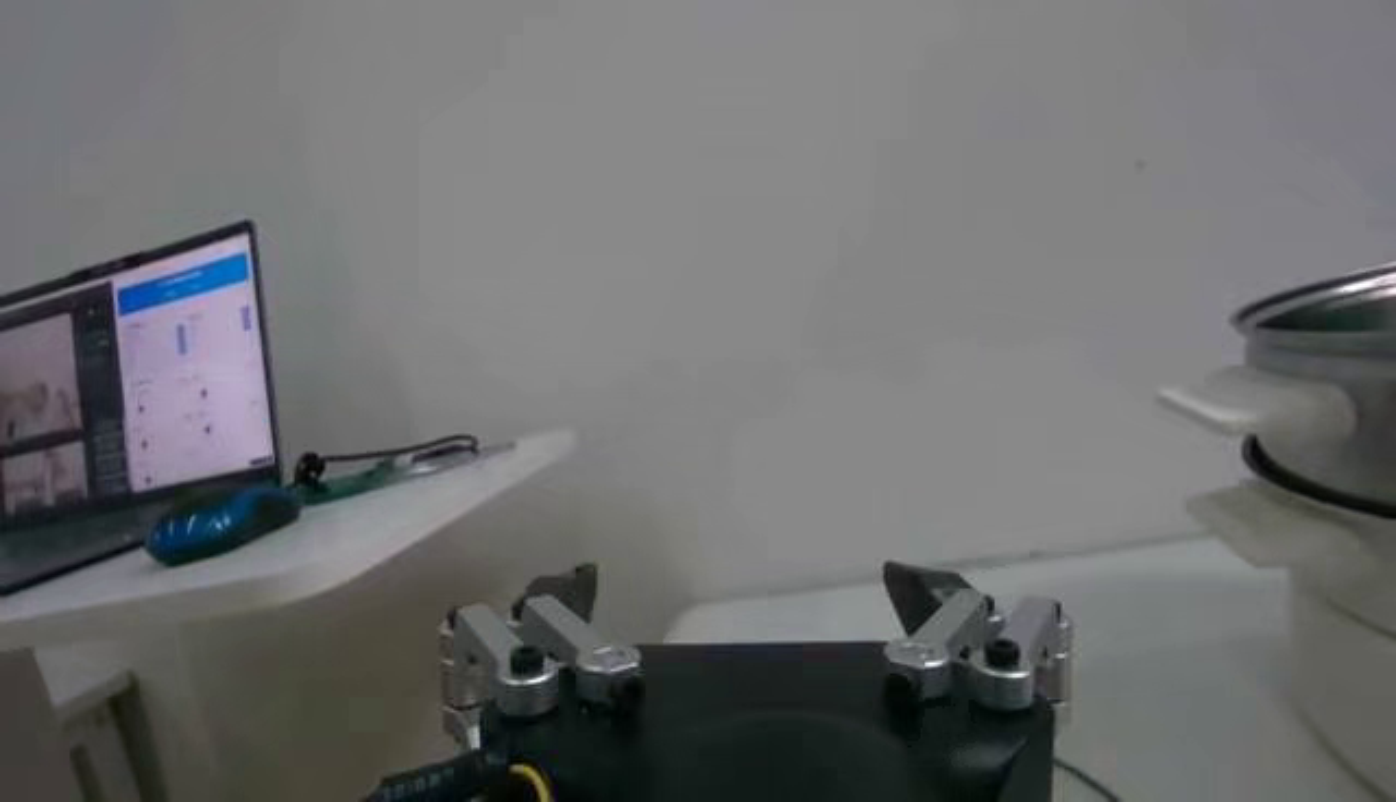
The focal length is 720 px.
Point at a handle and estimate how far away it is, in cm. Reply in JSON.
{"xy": [1244, 402], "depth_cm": 31.5}
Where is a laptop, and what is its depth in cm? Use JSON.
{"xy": [138, 408], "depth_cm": 69.8}
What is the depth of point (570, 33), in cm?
68.1
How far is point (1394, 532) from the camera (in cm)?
27.9
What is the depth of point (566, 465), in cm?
76.2
